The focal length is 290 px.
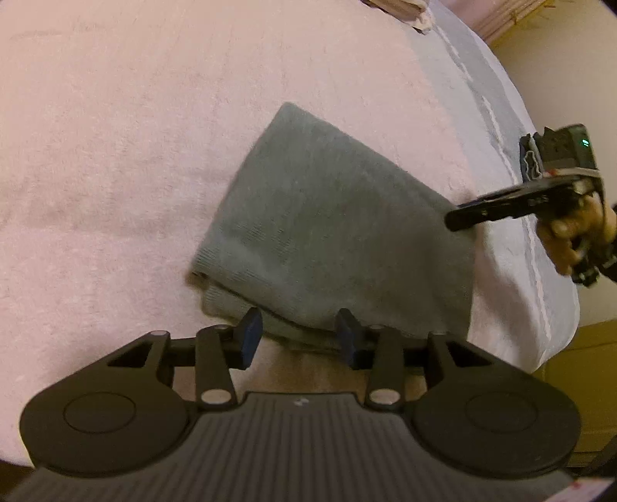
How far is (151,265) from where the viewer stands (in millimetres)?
173

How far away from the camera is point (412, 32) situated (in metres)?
0.50

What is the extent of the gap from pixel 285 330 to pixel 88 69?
30.7 centimetres

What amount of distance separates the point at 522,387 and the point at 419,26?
0.77m

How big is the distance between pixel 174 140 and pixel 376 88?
0.29 m

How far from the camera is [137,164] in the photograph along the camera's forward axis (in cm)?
18.7

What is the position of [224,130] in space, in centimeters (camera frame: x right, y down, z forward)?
(-6.8, -10.4, 22.8)

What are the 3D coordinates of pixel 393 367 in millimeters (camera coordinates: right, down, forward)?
(27, 34, 76)

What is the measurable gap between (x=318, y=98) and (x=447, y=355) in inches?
11.64

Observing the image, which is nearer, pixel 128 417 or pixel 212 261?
pixel 128 417

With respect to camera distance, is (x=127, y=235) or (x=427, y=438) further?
(x=127, y=235)

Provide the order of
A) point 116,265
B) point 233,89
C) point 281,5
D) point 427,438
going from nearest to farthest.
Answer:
1. point 427,438
2. point 116,265
3. point 233,89
4. point 281,5

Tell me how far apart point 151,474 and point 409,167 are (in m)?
0.36

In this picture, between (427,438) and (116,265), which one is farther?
(116,265)

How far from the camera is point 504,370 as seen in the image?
2.41 inches

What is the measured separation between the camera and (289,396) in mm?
64

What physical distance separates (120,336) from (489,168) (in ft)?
1.96

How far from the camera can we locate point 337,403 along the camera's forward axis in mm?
61

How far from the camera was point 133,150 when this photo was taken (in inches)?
7.41

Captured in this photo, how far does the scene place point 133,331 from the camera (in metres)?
0.15

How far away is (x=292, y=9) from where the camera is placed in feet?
1.10

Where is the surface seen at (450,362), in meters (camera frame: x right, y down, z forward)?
(0.044, 0.033, 0.073)

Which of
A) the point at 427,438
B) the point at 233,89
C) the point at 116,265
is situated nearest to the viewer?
the point at 427,438
